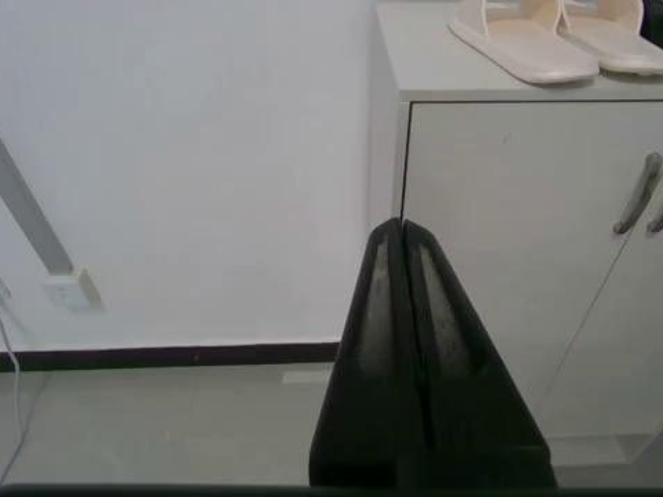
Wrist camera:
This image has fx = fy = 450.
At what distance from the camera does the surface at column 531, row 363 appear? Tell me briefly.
I'd estimate 648 mm.
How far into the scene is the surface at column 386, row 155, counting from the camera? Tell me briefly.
Estimated at 449 mm.
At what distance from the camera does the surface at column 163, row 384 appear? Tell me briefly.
I'd estimate 1063 mm.
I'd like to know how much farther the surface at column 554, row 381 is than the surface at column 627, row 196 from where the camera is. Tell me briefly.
Depth difference is 236 mm.
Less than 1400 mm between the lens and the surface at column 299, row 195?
yes
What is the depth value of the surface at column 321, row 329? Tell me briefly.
1034 mm or so.
